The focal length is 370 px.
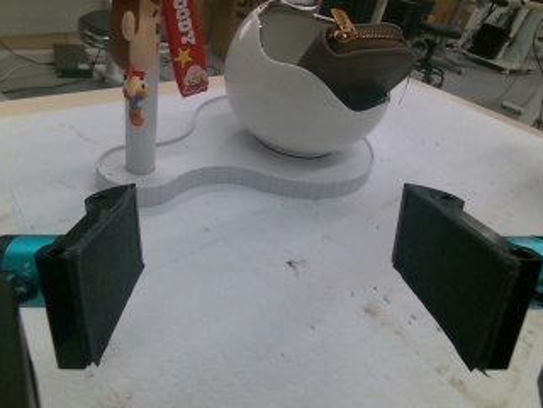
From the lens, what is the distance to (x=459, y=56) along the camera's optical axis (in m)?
4.261

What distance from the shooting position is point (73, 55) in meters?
1.941

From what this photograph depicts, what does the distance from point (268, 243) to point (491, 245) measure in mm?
168

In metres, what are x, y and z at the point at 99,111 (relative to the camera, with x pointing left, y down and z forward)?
(0.159, -0.085, 0.326)

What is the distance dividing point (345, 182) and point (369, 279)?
9.1cm

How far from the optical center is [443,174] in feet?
1.237

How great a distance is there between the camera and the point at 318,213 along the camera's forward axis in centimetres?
27.6

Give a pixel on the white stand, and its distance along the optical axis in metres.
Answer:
(233,167), 0.275 metres

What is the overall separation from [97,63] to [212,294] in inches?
82.39

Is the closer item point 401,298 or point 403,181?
point 401,298

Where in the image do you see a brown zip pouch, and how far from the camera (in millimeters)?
[355,55], 240 millimeters

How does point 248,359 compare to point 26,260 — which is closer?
point 26,260

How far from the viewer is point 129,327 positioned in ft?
0.549

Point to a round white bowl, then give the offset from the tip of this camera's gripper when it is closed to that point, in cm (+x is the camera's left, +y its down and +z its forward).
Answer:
(301, 94), offset (-2.1, -8.1, 13.8)

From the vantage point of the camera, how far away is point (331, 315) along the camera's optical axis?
20.3cm

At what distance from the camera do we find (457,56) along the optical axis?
4.227 meters

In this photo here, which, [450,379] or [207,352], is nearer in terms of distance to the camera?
[207,352]

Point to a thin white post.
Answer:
(139,128)

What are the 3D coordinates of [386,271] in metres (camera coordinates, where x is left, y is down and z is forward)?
(-0.072, 0.043, 0.243)

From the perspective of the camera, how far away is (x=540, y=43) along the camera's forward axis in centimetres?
392.0

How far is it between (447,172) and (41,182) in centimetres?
35.9
